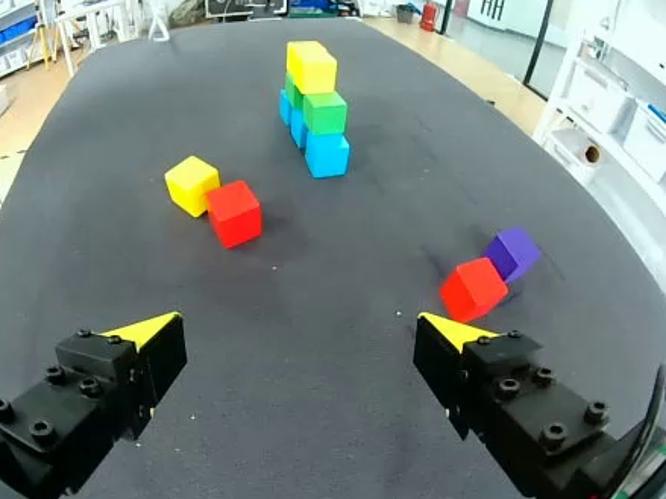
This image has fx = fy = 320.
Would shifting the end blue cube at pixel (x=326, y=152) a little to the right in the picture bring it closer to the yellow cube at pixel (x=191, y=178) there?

No.

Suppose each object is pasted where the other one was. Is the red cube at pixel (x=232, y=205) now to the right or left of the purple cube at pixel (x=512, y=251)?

Right.

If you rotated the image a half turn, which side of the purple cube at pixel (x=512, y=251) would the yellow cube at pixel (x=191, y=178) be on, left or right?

Right.

